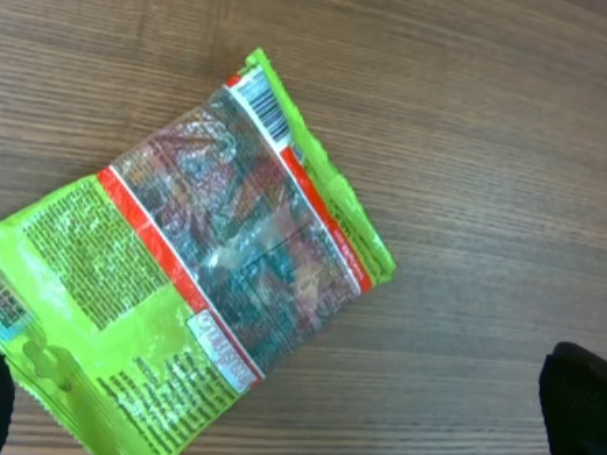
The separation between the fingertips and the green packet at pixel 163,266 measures 6.3 inches.
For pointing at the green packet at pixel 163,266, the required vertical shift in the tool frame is down.
